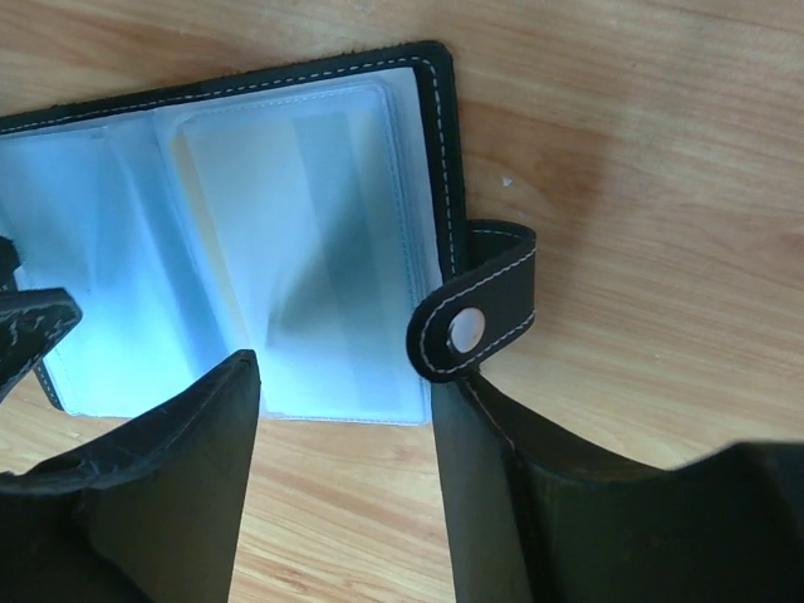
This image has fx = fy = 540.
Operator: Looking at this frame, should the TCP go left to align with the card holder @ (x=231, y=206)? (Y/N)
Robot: Y.
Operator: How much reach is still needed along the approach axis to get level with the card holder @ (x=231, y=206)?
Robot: Approximately 26 millimetres.
